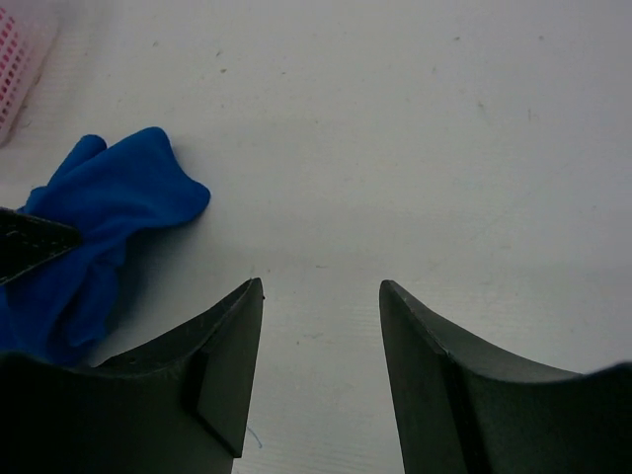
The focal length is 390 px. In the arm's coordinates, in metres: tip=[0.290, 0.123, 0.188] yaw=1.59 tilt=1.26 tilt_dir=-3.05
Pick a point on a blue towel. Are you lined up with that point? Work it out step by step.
Blue towel: pixel (125, 188)
Going straight down, the gripper lands at: (370, 343)
Gap right in the picture ≈ -0.193 m
Gap up in the picture ≈ 0.123 m
Picture right, in the arm's axes = (cos(yaw), sin(yaw)) = (cos(1.59), sin(1.59)) = (-0.019, 1.000)
Picture up, in the arm's axes = (-sin(yaw), cos(yaw)) = (-1.000, -0.019)
Move = gap right · picture right + gap up · picture up = -0.193 · (-0.019, 1.000) + 0.123 · (-1.000, -0.019) = (-0.119, -0.195) m
Target = tip + move = (0.290, 0.123) + (-0.119, -0.195) = (0.171, -0.072) m
Distance to move = √((-0.119)² + (-0.195)²) = 0.228 m
Lined up (within 0.02 m)? 0.228 ≥ 0.02, so no
